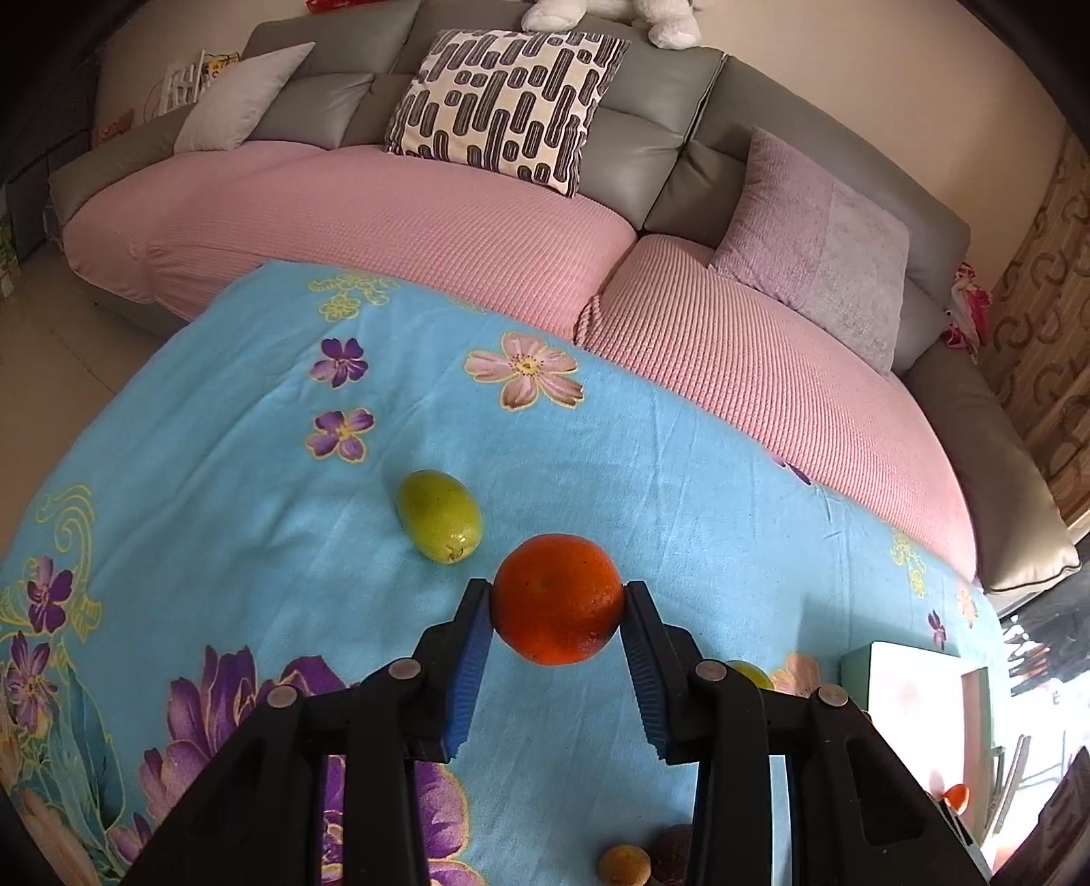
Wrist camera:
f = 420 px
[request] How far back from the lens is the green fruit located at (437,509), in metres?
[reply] 0.197 m.
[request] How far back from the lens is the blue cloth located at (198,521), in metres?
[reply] 0.168 m.
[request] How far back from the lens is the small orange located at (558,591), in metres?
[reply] 0.105 m.
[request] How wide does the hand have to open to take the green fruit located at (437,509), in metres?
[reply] 0.037 m.
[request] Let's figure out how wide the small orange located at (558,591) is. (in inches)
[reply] 1.4 in.
